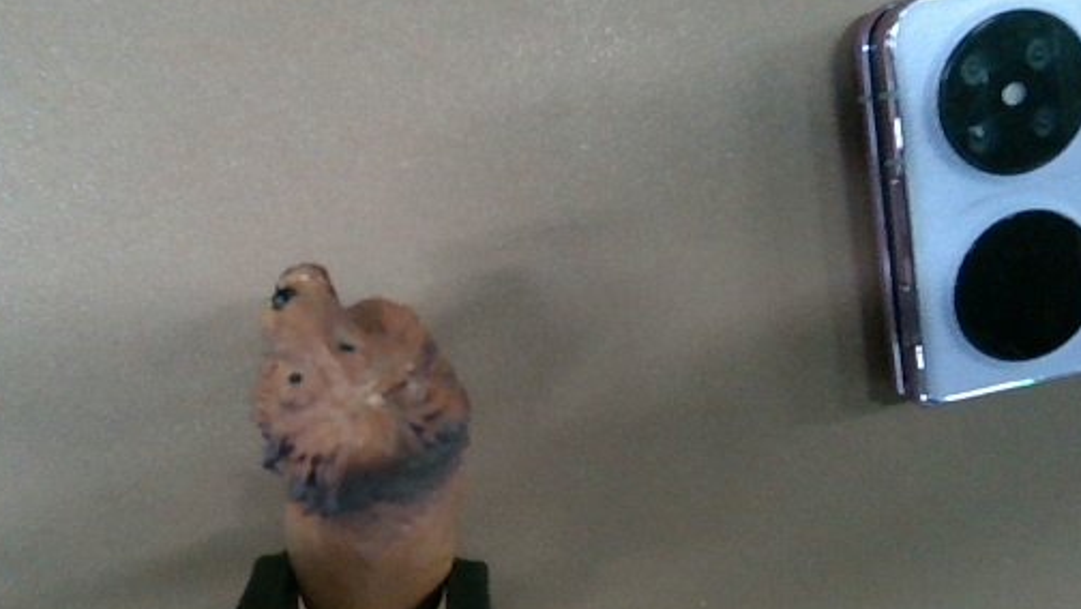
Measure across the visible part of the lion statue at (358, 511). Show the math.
True size ≈ 3.0 cm
Edges: (285, 528), (460, 488)
Size in pixels = √((460 − 285)² + (528 − 488)²) = 180 px
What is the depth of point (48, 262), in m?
0.175
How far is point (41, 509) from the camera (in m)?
0.185
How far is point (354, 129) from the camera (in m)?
0.173
